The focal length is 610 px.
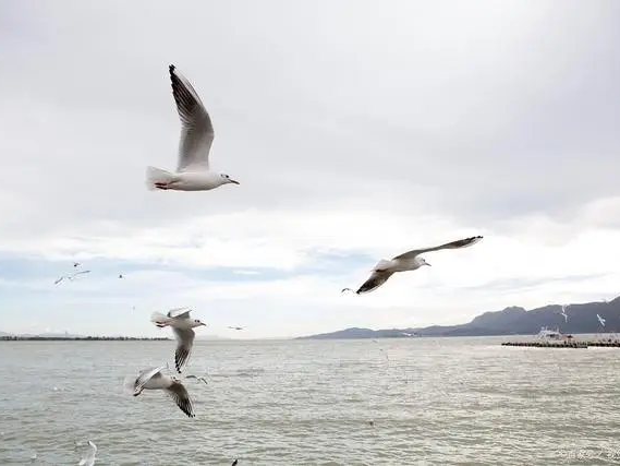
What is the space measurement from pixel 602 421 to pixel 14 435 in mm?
20978

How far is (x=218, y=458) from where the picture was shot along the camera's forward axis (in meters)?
17.0

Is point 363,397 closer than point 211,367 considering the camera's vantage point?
Yes

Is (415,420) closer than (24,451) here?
No

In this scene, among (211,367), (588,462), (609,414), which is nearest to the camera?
(588,462)

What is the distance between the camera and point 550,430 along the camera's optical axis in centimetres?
2143

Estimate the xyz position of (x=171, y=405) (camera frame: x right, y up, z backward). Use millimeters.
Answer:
(-6408, -7969, -28030)

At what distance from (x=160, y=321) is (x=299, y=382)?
3448 centimetres

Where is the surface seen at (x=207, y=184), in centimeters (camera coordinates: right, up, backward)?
(-116, 54, -684)

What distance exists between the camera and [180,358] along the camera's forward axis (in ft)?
31.8

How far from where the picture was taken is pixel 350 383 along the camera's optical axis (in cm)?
3954

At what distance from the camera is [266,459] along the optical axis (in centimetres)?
1686

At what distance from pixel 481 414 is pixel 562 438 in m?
5.16

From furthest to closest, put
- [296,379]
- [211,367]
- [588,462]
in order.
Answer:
[211,367]
[296,379]
[588,462]

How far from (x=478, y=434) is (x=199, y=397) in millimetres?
16083

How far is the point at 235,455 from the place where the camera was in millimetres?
17454

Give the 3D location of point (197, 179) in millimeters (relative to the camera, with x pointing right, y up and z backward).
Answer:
(-1251, 595, -6751)

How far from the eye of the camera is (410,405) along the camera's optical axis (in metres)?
27.8

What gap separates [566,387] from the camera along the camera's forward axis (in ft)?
116

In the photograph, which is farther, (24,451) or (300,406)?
(300,406)

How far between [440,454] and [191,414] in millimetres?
10856

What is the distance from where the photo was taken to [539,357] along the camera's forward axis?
73.2m

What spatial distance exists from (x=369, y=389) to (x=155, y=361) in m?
48.4
